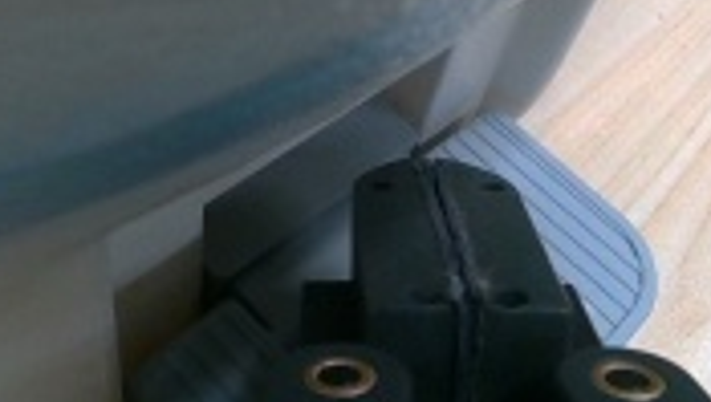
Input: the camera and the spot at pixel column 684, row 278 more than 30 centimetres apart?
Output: no
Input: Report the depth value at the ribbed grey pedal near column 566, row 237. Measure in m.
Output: 0.125 metres
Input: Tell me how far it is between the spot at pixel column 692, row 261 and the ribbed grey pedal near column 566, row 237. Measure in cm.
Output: 3.2 centimetres
